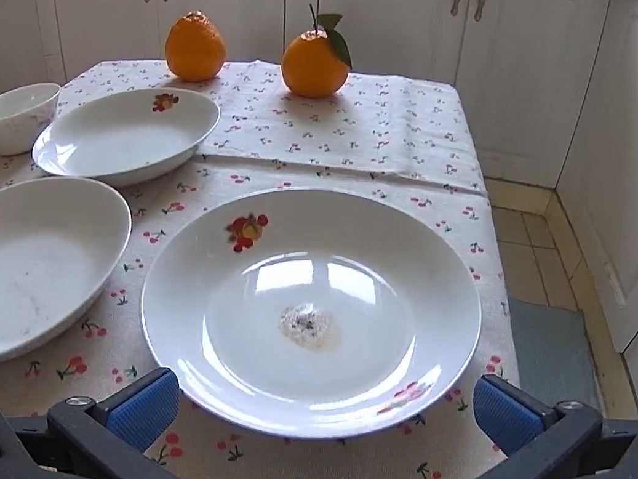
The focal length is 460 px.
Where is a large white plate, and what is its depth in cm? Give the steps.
Pixel: (331, 326)
Edges: (143, 291), (478, 336)
Span in the image = √((478 − 143)² + (336 − 291)²) = 338 px
True span ≈ 17.8 cm
Depth = focal length × true span / span in the image = 460 × 17.8 / 338 = 24.2 cm
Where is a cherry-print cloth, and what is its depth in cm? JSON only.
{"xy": [392, 140], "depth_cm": 45.1}
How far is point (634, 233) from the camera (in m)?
0.812
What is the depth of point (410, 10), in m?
1.026
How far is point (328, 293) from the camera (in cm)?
27.8
